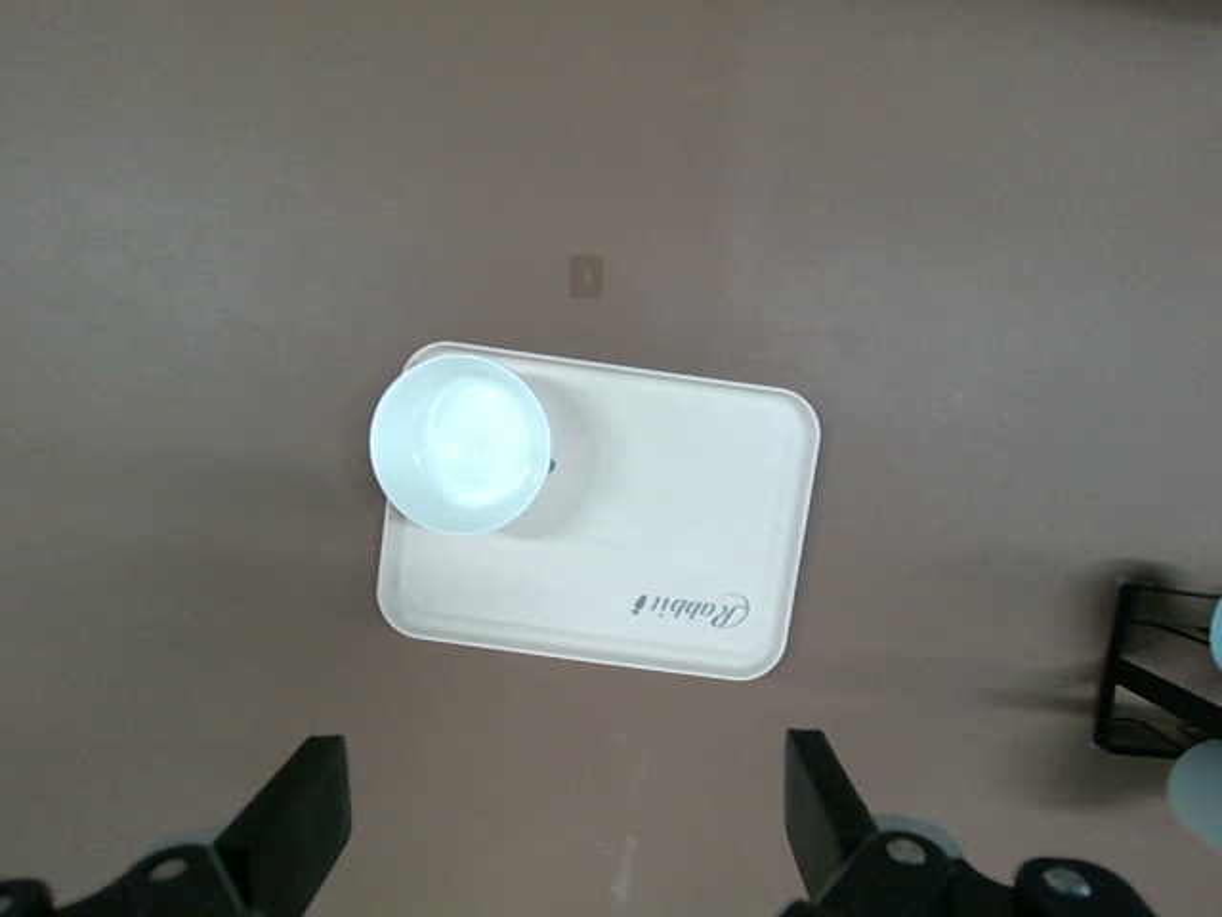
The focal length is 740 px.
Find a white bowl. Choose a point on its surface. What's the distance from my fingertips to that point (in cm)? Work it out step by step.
Where the fingertips would meet: pixel (570, 746), depth ≈ 16.4 cm
White bowl: pixel (461, 438), depth ≈ 52.8 cm
Ahead = object depth − fingertip depth = 52.8 − 16.4 = 36.4 cm
Right of the fingertips ≈ -10.1 cm
Down from the fingertips ≈ -8.2 cm
Distance = √(ahead² + right² + down²) = √(36.4² + (-10.1)² + (-8.2)²) = 38.7 cm
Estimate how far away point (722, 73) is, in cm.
52.0
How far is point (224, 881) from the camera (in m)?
0.101
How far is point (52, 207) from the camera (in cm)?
52.3
